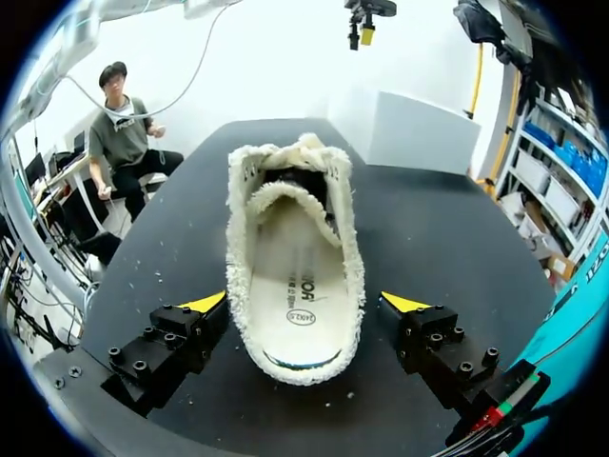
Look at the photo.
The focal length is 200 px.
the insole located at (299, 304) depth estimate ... 12 centimeters
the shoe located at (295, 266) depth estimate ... 15 centimeters
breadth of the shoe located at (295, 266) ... 8 centimeters
